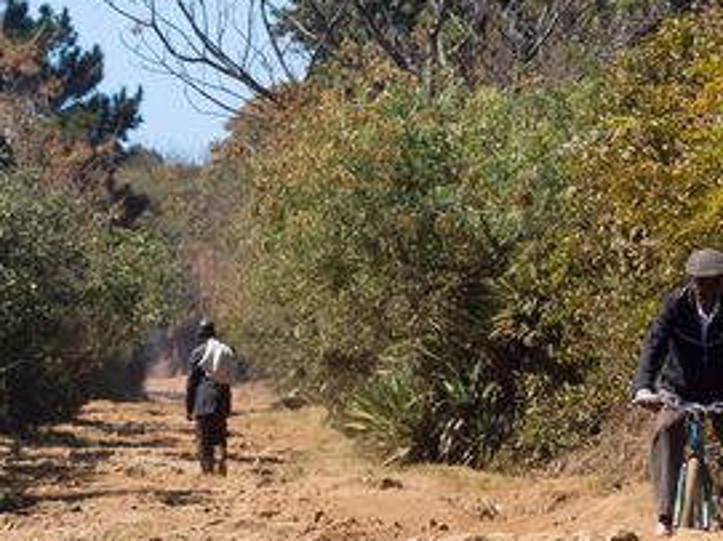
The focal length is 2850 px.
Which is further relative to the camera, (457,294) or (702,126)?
(457,294)

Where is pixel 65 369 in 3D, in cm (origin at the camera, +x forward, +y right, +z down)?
(5186, -538, 180)

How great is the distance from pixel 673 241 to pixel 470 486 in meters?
5.99

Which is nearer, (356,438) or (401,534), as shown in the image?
(401,534)

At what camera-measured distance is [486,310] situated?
31.4m

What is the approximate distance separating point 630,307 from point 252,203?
51.4ft

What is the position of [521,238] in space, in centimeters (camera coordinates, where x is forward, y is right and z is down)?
(3116, 175, -35)

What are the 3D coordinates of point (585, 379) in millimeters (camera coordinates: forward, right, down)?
(28683, 2264, 1105)

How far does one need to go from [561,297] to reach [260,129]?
89.4 feet

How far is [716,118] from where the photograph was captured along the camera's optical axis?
22.2 m

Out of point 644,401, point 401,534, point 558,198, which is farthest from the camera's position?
point 558,198

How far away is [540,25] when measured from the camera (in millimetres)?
50801

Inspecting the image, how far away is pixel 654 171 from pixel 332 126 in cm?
1155

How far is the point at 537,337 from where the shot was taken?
3034 cm

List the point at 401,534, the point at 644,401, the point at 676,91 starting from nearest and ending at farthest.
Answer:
the point at 644,401 → the point at 401,534 → the point at 676,91

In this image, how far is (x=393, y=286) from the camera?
1274 inches

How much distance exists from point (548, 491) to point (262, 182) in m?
12.1

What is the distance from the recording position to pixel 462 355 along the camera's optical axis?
31.6 meters

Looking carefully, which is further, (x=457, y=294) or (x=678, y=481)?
(x=457, y=294)

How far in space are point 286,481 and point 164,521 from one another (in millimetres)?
6665

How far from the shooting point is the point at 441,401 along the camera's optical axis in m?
31.5

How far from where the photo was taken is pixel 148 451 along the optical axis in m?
40.8

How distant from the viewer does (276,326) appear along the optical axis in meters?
44.4
